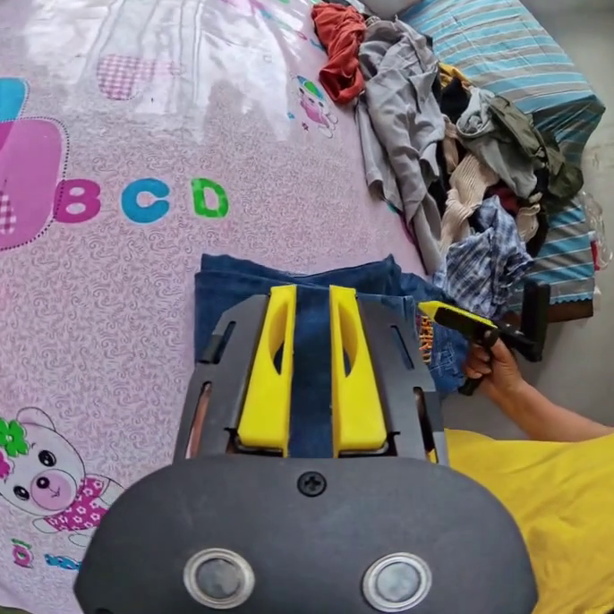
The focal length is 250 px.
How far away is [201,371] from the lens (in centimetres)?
8.0

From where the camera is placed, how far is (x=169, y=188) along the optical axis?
0.606 ft

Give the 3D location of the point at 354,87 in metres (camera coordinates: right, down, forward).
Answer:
(0.099, -0.438, 0.384)

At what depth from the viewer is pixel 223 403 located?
0.232ft

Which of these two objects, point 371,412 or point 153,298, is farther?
point 153,298

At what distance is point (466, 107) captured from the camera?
576mm

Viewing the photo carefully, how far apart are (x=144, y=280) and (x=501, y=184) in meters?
1.00

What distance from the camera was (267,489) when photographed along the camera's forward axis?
0.155ft

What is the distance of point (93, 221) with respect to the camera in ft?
0.47

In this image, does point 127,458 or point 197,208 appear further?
point 197,208

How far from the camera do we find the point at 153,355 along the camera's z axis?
16.7 centimetres

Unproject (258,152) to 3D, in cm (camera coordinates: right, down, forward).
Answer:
(-5.6, -17.7, 25.5)

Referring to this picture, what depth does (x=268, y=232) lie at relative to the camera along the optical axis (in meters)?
0.26

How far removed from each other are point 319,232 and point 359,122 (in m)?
0.31

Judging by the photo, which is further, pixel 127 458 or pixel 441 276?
pixel 441 276

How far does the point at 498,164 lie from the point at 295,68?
27.37 inches

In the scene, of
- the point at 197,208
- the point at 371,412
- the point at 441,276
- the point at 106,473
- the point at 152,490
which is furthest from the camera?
the point at 441,276

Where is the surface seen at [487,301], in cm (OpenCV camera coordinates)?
(57.9, -1.2, 69.2)

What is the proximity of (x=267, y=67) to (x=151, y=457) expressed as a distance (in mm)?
509

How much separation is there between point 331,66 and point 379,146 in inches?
7.64

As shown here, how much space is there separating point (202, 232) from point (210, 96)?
0.580ft

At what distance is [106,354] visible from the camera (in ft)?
0.48

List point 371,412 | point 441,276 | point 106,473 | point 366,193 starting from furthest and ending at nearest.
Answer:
point 441,276
point 366,193
point 106,473
point 371,412
